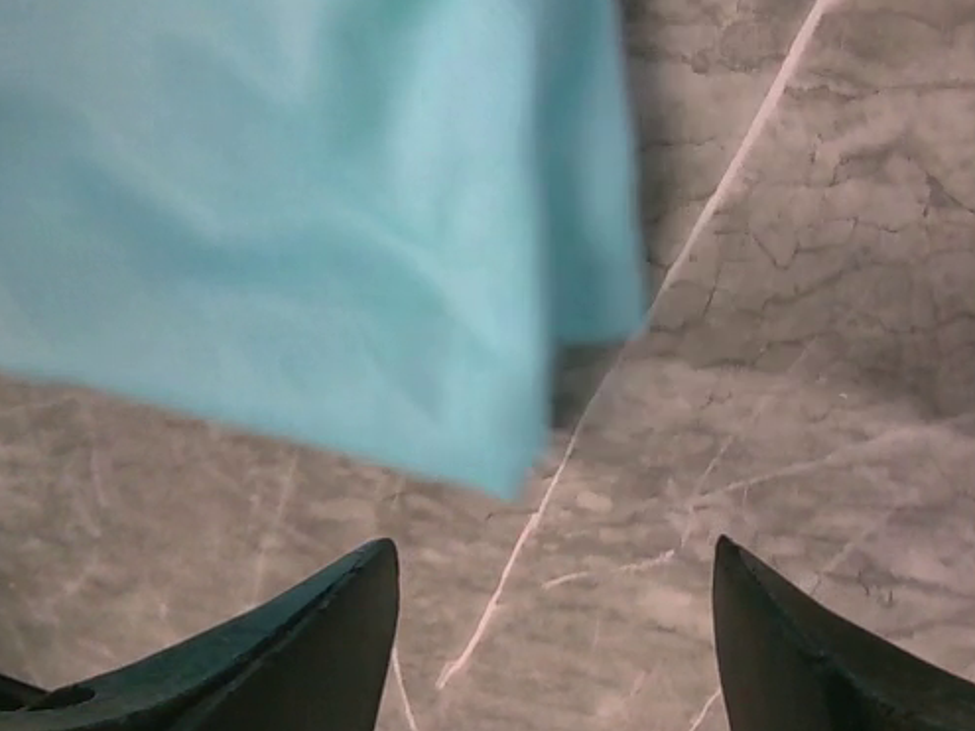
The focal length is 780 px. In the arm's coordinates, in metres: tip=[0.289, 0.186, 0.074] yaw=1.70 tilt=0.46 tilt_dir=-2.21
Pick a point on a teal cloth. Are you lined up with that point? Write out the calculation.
Teal cloth: pixel (329, 221)
Where the gripper would land: (639, 416)
Gap right in the image ≈ -0.068 m
Gap up in the image ≈ 0.048 m
Image right, in the arm's axes = (cos(yaw), sin(yaw)) = (cos(1.70), sin(1.70)) = (-0.129, 0.992)
Image up, in the arm's axes = (-sin(yaw), cos(yaw)) = (-0.992, -0.129)
Move = gap right × image right + gap up × image up = -0.068 × (-0.129, 0.992) + 0.048 × (-0.992, -0.129) = (-0.039, -0.074) m
New position = tip + move = (0.289, 0.186) + (-0.039, -0.074) = (0.250, 0.112) m
Distance to move = √((-0.039)² + (-0.074)²) = 0.084 m
Lined up (within 0.02 m)? 0.084 ≥ 0.02, so no
